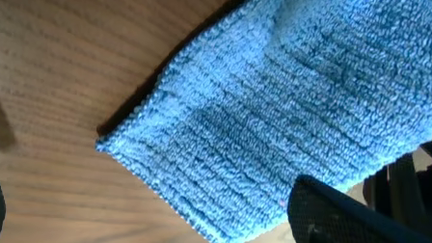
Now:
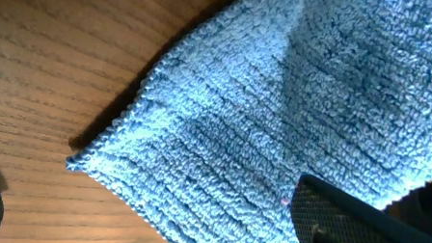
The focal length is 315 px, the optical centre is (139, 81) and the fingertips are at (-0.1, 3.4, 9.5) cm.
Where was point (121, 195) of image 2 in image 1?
[139, 175]
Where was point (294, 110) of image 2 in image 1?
[284, 100]
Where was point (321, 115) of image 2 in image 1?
[307, 104]
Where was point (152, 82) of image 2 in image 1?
[167, 76]
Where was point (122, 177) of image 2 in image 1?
[140, 159]
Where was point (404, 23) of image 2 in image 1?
[375, 26]
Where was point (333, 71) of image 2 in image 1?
[316, 67]
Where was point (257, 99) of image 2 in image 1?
[253, 92]
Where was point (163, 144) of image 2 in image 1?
[174, 130]
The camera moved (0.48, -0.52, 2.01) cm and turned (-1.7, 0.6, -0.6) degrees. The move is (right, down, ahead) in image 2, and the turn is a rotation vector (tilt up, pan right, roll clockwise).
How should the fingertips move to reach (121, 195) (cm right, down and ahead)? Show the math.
Same point in image 1: (139, 175)
Lens distortion: small
Without the rotation = (139, 175) rotated by (1.7, -0.6, 0.6) degrees = (135, 165)
Shift in y = 165 - 195 = -30 px
Pixels from centre = 165 - 81 = 84 px
Depth = (focal length × move down - pixels from centre × move ahead) / shift = (315 × (-0.52) - 84 × 2.01) / (-30) = (-163.8 - 168.84) / (-30) = -332.64 / (-30) = 11.1 cm
Right of the camera = (x - centre x) × depth / focal length = (121 - 139) × 11.1 / 315 = -0.6 cm
Down from the camera = (y - centre y) × depth / focal length = (195 - 81) × 11.1 / 315 = 4.0 cm
From the fingertips = (right, down, depth) - fingertips = (-0.6, 4.0, 11.1) - (-0.1, 3.4, 9.5) = (-0.5, 0.6, 1.6) cm
Would closing now pinch that exact spot? maybe
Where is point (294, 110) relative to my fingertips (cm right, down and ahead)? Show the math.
Same point in image 1: (284, 100)
Lens distortion: small
Without the rotation = (284, 100) rotated by (1.7, -0.6, 0.6) degrees = (280, 92)
Shift in y = 92 - 110 = -18 px
Pixels from centre = 92 - 81 = 11 px
Depth = (focal length × move down - pixels from centre × move ahead) / shift = (315 × (-0.52) - 11 × 2.01) / (-18) = (-163.8 - 22.11) / (-18) = -185.91 / (-18) = 10.3 cm
Right of the camera = (x - centre x) × depth / focal length = (294 - 139) × 10.3 / 315 = 5.1 cm
Down from the camera = (y - centre y) × depth / focal length = (110 - 81) × 10.3 / 315 = 0.9 cm
From the fingertips = (right, down, depth) - fingertips = (5.1, 0.9, 10.3) - (-0.1, 3.4, 9.5) = (5.2, -2.5, 0.8) cm
Would closing now pinch that exact spot? no
